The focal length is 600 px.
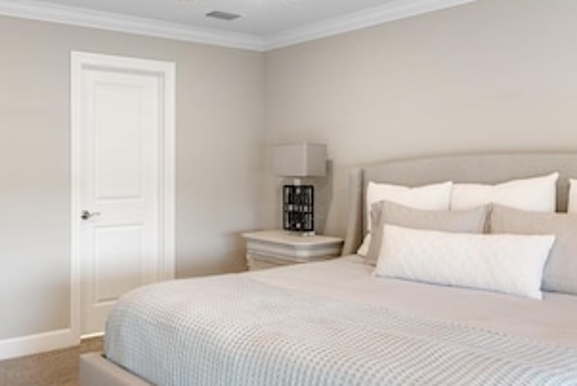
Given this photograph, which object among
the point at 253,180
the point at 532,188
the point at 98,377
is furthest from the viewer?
the point at 253,180

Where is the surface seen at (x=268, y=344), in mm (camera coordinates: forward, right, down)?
(2057, -79, 512)

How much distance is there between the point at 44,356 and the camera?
3834 millimetres

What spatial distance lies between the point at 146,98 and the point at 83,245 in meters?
1.23

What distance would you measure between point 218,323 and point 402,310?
737mm

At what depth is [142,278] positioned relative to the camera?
15.0 ft

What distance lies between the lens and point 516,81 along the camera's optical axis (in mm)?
3696

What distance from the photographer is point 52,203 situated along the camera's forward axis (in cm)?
395

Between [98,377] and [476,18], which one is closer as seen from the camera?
[98,377]

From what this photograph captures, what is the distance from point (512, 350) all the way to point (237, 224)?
3.31m

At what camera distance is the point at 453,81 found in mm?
3961

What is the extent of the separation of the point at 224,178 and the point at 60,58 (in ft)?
5.51

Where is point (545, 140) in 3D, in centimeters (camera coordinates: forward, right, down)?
(360, 138, -30)

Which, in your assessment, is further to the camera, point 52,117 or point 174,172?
point 174,172

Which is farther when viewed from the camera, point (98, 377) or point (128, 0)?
point (128, 0)

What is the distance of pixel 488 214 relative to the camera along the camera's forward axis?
3320 mm

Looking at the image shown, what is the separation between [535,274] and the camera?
112 inches

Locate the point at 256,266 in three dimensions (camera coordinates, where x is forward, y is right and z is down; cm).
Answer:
(458, -26, 55)

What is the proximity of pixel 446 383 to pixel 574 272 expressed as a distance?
1411 mm

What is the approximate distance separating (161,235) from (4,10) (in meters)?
2.02

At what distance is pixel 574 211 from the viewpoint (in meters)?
3.17

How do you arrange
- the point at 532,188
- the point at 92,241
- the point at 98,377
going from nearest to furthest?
the point at 98,377 → the point at 532,188 → the point at 92,241

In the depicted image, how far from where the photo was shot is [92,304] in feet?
14.1
